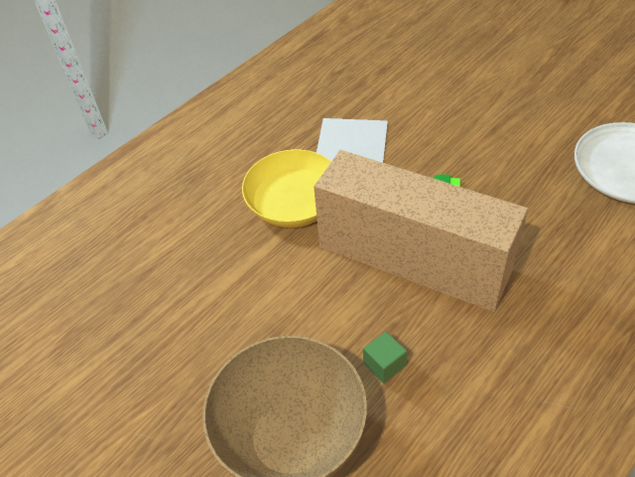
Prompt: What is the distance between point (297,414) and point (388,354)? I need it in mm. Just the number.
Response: 107

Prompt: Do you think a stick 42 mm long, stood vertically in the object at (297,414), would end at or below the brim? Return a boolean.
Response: True

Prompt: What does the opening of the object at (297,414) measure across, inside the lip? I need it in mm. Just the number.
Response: 142

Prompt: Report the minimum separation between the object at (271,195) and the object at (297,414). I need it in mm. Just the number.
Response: 183

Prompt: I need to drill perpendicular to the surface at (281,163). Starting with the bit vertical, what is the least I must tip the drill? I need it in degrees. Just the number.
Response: 62

